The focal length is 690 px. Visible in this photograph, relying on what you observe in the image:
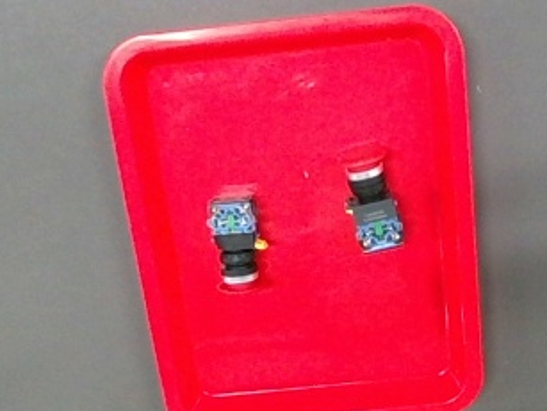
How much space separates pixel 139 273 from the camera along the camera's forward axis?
58.9 cm

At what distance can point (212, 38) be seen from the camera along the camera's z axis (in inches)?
20.14

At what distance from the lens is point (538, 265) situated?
551mm

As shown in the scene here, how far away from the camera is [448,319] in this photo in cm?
56.6

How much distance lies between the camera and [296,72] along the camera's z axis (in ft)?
1.739

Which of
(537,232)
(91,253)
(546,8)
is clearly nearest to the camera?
(546,8)

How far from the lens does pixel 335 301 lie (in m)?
0.575

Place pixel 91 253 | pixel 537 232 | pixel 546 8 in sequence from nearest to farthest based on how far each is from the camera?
pixel 546 8, pixel 537 232, pixel 91 253

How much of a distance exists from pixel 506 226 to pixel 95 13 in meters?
0.362

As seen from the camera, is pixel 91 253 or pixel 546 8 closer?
pixel 546 8

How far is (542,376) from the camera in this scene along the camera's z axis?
57.5 centimetres

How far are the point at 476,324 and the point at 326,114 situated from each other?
0.208m

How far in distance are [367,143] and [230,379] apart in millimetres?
237

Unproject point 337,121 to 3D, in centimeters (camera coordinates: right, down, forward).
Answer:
(5.1, -6.5, 53.6)

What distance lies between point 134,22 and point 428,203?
0.267m

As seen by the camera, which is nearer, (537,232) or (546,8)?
(546,8)

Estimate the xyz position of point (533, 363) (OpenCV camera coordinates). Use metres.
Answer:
(0.224, 0.137, 0.573)

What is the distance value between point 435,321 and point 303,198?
15.3 centimetres

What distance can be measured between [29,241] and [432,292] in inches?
13.16

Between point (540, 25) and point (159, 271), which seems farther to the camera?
point (159, 271)

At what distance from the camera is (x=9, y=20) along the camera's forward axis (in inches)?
21.51

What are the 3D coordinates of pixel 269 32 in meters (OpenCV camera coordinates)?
(-0.001, -0.126, 0.507)

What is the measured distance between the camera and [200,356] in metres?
0.600
